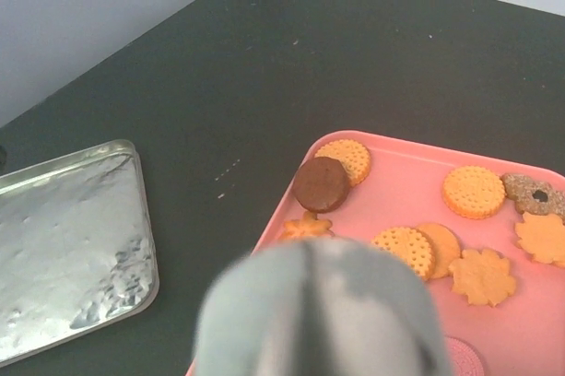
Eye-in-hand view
Moving the dark brown cookie at <320, 184> horizontally to reach the orange cookie at <472, 188>: right or left?
(a) right
(b) left
Answer: (a) right
Left or right: which way does the dark brown cookie at <320, 184> travel to reach the pink tray at <523, 334> in this shot?
(a) left
(b) right
Answer: (b) right
Is the orange cookie at <472, 188> narrow enough for a parallel gripper with a 6 centimeters stroke?
(a) Yes
(b) No
Answer: (a) Yes
